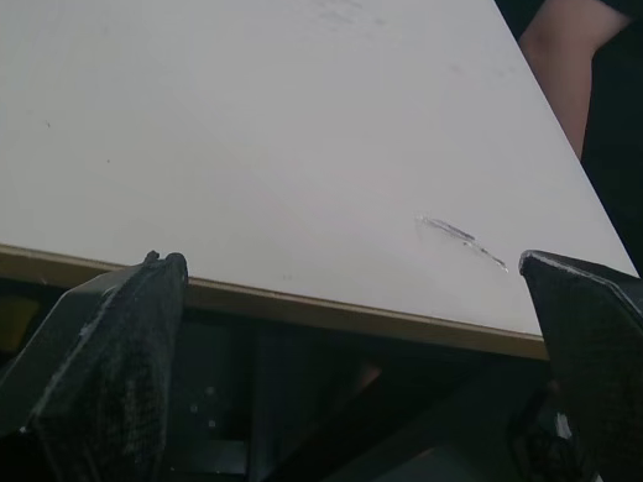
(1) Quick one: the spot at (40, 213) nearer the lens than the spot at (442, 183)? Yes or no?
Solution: Yes.
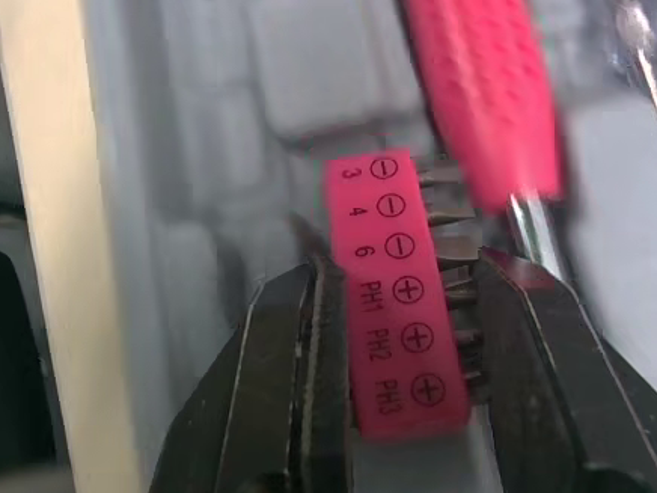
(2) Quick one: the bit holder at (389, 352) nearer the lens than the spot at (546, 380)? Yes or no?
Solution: No.
